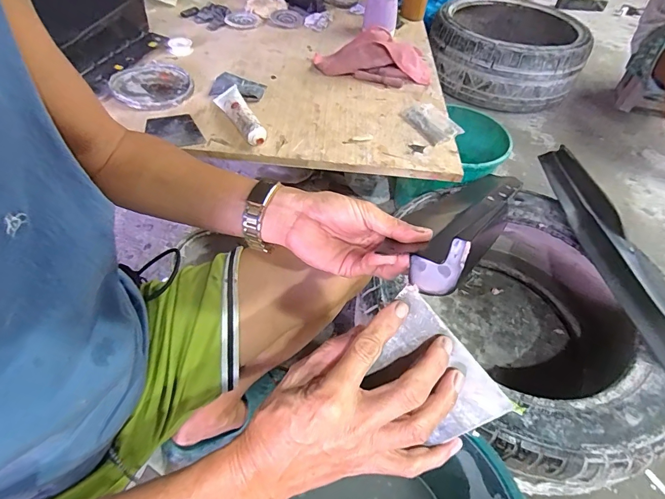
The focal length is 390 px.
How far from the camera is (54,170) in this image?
29.1 centimetres

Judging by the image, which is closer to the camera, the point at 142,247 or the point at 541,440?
the point at 541,440

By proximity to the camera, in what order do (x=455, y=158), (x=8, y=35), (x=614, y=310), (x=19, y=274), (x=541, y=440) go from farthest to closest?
(x=614, y=310), (x=455, y=158), (x=541, y=440), (x=19, y=274), (x=8, y=35)

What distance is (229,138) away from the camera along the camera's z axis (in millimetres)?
689

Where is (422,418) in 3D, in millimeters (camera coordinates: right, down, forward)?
(57, 107, 245)

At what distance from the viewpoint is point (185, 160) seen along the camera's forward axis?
38.5cm

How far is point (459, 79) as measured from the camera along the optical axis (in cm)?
157.7

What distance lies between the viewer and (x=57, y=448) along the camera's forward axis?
35.1 cm

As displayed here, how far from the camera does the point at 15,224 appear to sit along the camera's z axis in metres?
0.274

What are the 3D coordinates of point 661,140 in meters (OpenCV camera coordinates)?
(1.243, -0.411, 1.466)

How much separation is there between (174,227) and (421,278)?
926 mm

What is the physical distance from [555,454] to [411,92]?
70.9 cm

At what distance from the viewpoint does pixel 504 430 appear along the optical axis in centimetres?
55.2

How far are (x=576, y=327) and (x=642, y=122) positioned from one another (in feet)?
3.898

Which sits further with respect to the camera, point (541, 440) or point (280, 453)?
point (541, 440)

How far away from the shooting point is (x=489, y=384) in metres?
0.266

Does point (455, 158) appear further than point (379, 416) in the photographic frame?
Yes

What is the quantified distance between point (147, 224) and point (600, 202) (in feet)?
3.676

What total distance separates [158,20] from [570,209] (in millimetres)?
1077

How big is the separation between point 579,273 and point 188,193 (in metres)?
0.957

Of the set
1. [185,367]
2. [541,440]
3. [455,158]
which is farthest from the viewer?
[455,158]

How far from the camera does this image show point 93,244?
1.127 feet

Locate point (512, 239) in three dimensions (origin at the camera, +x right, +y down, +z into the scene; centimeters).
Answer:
(47.3, -2.6, 102.0)
